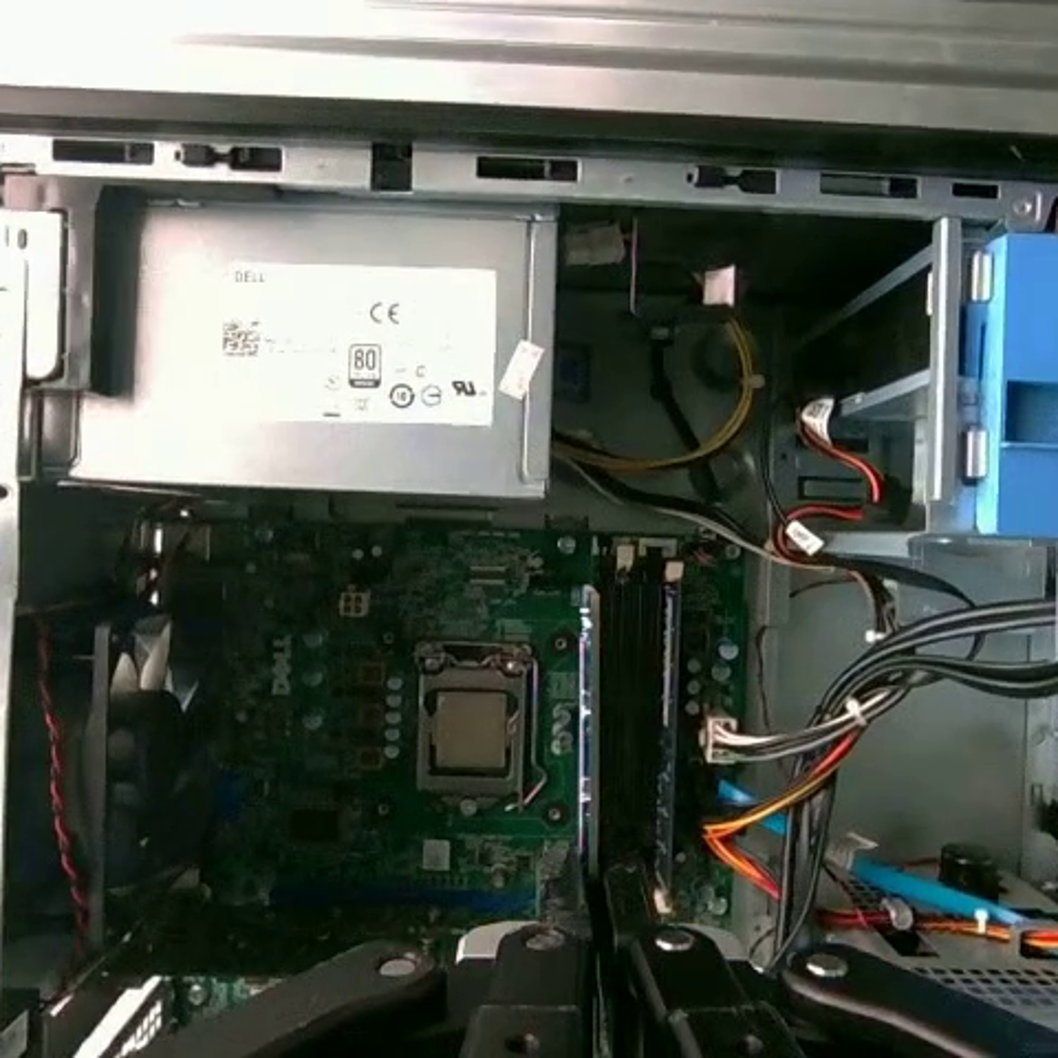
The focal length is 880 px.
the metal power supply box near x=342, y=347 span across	8 cm.
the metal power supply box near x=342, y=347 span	12 cm.
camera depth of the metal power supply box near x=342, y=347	24 cm.
